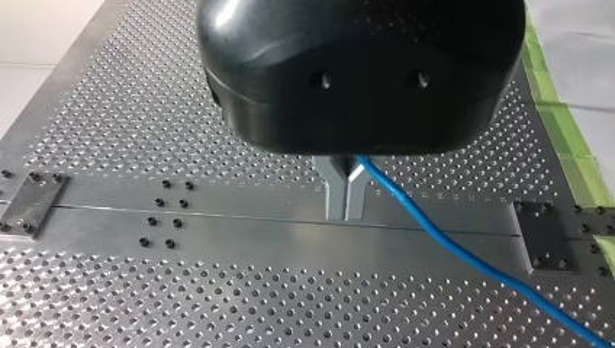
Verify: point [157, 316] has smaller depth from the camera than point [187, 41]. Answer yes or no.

yes

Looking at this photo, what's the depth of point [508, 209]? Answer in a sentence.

Point [508, 209] lies at roughly 0.561 m from the camera.

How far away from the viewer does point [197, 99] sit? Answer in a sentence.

The estimated depth of point [197, 99] from the camera is 0.691 m.

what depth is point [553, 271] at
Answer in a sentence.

As far as I can tell, point [553, 271] is 0.499 m from the camera.

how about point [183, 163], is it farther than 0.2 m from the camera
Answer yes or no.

yes

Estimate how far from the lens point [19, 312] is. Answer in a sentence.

The distance between the lens and point [19, 312] is 0.461 m.

